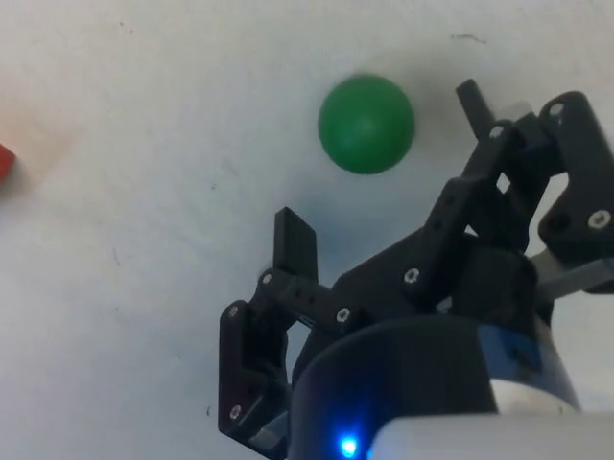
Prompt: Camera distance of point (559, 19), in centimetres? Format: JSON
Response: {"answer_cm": 25.6}

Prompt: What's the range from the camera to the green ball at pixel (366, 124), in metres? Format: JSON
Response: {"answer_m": 0.249}

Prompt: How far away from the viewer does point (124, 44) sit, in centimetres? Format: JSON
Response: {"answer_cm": 26.3}

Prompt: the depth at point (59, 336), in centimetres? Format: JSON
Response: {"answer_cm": 40.1}

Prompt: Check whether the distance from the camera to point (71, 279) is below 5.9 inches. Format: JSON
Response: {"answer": false}

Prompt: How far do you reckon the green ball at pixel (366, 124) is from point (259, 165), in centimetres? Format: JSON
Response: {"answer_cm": 7.7}

